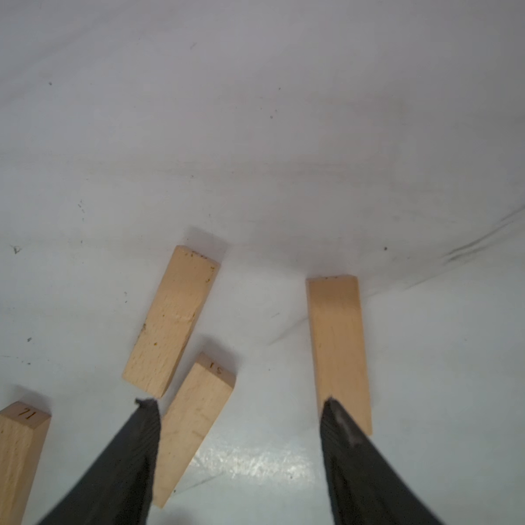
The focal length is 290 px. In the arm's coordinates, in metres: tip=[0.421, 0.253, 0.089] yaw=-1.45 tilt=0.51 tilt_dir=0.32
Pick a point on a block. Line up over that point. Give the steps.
Block: pixel (188, 278)
Spot straight below the gripper: (250, 347)
Gap right in the image ~ -0.032 m
Gap up in the image ~ 0.037 m
Image right, in the arm's axes = (cos(yaw), sin(yaw)) = (cos(-1.45), sin(-1.45)) = (0.121, -0.993)
Image up, in the arm's axes = (-sin(yaw), cos(yaw)) = (0.993, 0.121)
Move = gap right * image right + gap up * image up = -0.032 * (0.121, -0.993) + 0.037 * (0.993, 0.121) = (0.033, 0.036) m
New position = tip + move = (0.421, 0.253) + (0.033, 0.036) = (0.454, 0.289) m
Length of the move = sqrt(0.033**2 + 0.036**2) = 0.049 m
Lined up before moving (within 0.02 m)? 0.049 >= 0.02, so no
